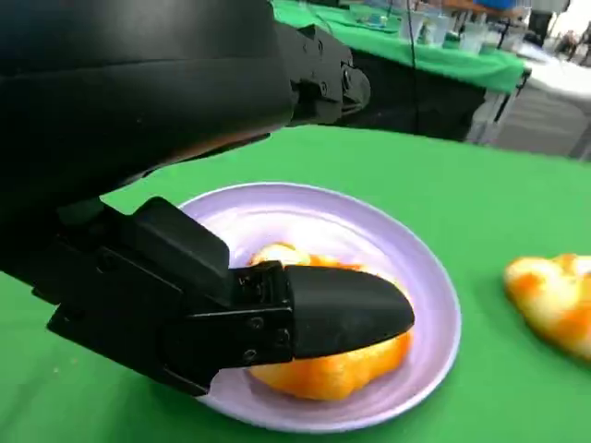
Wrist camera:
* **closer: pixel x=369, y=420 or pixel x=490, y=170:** pixel x=369, y=420
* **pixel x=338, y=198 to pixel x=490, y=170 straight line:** 28.3 centimeters
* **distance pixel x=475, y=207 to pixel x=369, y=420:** 29.0 centimeters
